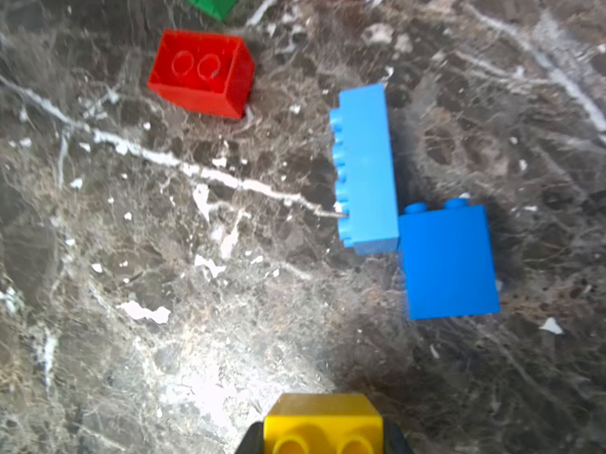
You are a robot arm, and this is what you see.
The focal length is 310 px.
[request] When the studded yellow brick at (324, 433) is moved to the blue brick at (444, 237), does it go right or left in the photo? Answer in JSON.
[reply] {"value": "right"}
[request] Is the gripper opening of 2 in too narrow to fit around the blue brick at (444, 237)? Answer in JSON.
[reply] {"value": false}
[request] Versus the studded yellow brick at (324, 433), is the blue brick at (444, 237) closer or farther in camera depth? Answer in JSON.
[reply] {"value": "farther"}
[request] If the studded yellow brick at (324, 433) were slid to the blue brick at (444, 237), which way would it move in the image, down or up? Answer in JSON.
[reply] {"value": "up"}
